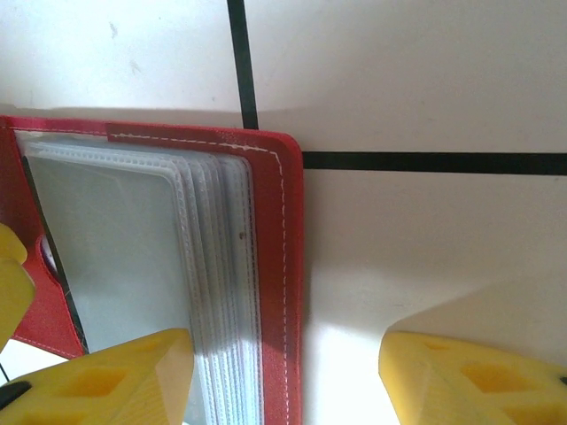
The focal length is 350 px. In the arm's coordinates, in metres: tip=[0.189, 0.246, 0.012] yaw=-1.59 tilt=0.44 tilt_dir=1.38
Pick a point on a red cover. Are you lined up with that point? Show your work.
Red cover: at (272, 154)
Going straight down, the gripper lands at: (290, 345)
Offset right in the image ~ -0.004 m
Offset up in the image ~ 0.051 m
Image right, in the arm's axes = (cos(yaw), sin(yaw)) = (cos(-1.59), sin(-1.59)) = (-0.019, -1.000)
Image up, in the arm's axes = (-sin(yaw), cos(yaw)) = (1.000, -0.019)
Move = offset right * image right + offset up * image up = -0.004 * (-0.019, -1.000) + 0.051 * (1.000, -0.019) = (0.051, 0.003) m
Target = tip + move = (0.189, 0.246) + (0.051, 0.003) = (0.240, 0.249) m
Length of the move = sqrt(0.051**2 + 0.003**2) = 0.051 m
Lined up (within 0.02 m)? 0.051 >= 0.02, so no
